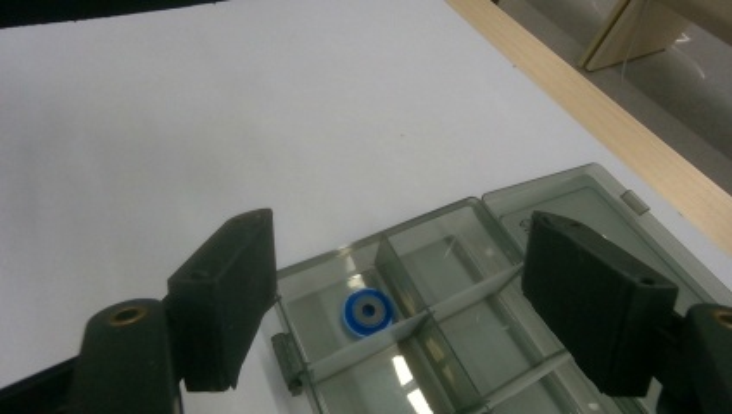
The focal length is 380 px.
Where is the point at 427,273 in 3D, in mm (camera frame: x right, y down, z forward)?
(39, 42, 239)

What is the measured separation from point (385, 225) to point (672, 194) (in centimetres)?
26.2

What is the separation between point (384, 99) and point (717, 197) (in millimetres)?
306

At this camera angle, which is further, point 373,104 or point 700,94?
point 700,94

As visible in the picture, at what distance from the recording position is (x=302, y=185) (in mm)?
270

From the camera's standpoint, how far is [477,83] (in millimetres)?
361

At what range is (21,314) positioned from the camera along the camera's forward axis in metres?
0.20

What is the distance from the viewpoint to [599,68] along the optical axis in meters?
1.48

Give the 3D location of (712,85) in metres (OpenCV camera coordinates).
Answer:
(1.432, -0.502, 1.542)

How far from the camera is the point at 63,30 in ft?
1.11

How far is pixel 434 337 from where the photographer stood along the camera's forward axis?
18.7 centimetres

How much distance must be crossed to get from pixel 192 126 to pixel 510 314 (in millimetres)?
265

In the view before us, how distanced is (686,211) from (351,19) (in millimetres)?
361

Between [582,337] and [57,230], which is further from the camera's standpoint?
[57,230]

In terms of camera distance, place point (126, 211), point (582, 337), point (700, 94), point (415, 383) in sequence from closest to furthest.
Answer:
point (582, 337), point (415, 383), point (126, 211), point (700, 94)

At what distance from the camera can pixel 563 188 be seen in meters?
0.28

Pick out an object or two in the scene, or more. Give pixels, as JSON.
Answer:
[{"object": "blue ring", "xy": [368, 313]}]

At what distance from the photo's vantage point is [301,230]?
0.816 ft
